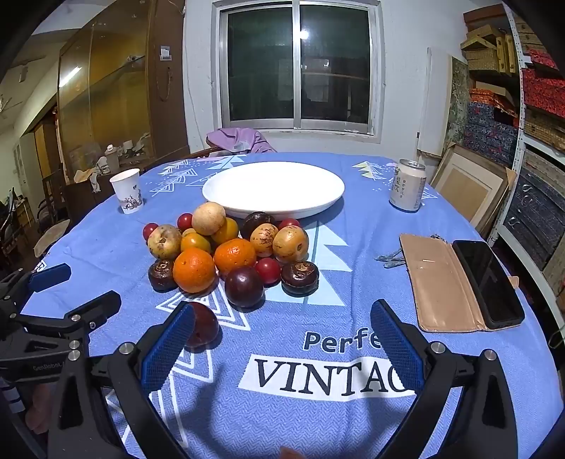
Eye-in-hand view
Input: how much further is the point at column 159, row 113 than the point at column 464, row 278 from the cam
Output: The point at column 159, row 113 sits deeper in the scene than the point at column 464, row 278, by 78.3 cm.
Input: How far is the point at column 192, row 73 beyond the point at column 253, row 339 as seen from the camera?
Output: Behind the point at column 253, row 339, at a greater camera distance, sits the point at column 192, row 73, by 91.9 cm.
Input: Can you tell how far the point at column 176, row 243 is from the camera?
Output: From where the picture was taken, the point at column 176, row 243 is about 24.1 cm away.
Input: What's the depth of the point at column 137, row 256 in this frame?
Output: The estimated depth of the point at column 137, row 256 from the camera is 26.7 cm.
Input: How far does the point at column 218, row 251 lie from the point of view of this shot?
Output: The point at column 218, row 251 lies at roughly 22.6 cm from the camera.
